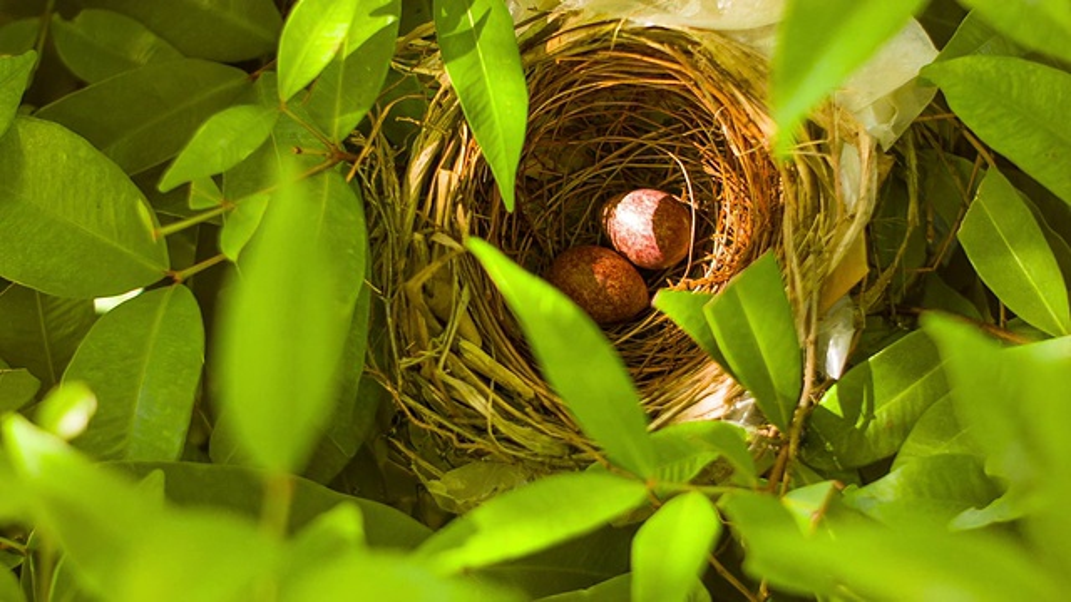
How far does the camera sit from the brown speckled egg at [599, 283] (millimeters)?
344 mm.
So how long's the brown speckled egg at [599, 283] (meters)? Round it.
0.02 m.
